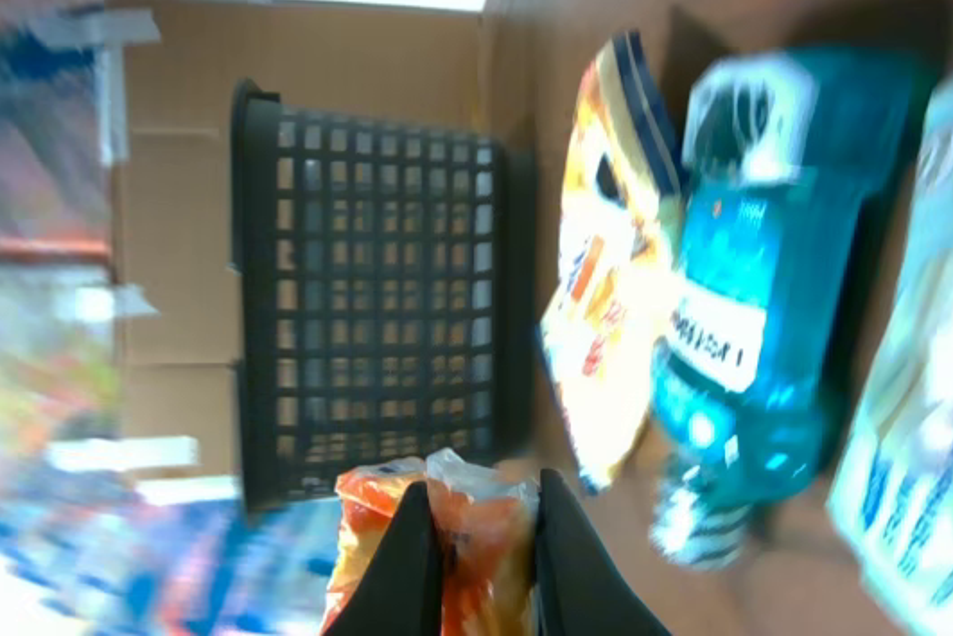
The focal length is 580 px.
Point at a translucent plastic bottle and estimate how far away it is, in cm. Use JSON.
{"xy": [803, 114], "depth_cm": 14.8}
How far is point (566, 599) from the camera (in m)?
0.058
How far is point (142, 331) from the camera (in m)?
0.945
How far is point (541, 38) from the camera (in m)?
0.560
